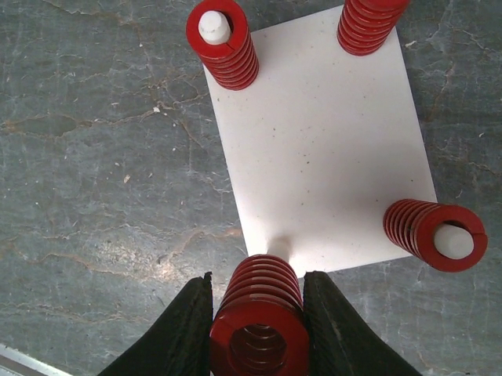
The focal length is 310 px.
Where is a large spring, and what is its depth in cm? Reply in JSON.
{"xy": [259, 333], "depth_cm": 8.8}
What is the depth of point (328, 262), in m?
0.192
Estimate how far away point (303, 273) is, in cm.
19.3
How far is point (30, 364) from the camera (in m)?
0.237
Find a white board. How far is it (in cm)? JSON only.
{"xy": [321, 137], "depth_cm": 19.0}
